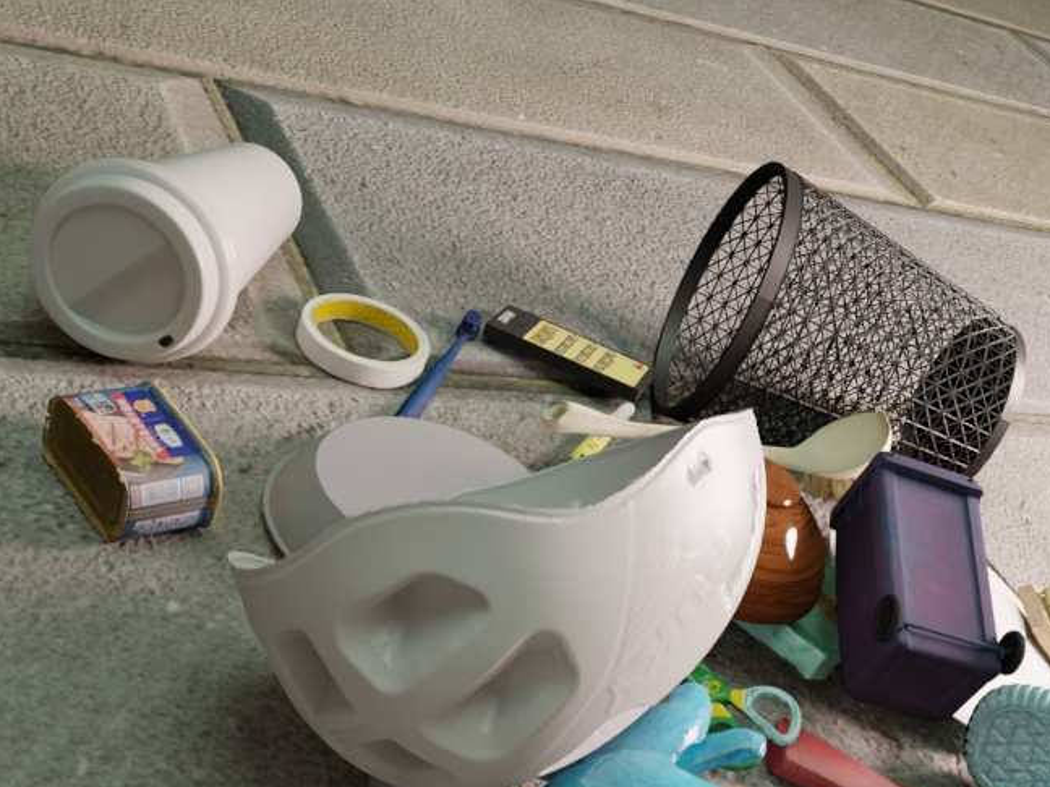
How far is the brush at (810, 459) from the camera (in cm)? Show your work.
Edges: (545, 422), (895, 435)
Actual size across the view ≈ 25.5 cm
Apparent size = sqrt((895 - 545)^2 + (435 - 422)^2) = 350 px
Focal length ≈ 1490 px
Depth = focal length * actual size / apparent size = 1490 * 25.5 / 350 = 108.6 cm
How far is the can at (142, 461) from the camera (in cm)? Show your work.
Edges: (47, 461), (218, 461)
Actual size across the view ≈ 9.9 cm
Apparent size = 218 - 47 = 171 px
Depth = focal length * actual size / apparent size = 1490 * 9.9 / 171 = 86.3 cm
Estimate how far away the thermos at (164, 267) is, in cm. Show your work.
Edges: (32, 225), (297, 225)
Actual size across the view ≈ 18.2 cm
Apparent size = 297 - 32 = 265 px
Depth = focal length * actual size / apparent size = 1490 * 18.2 / 265 = 102.3 cm
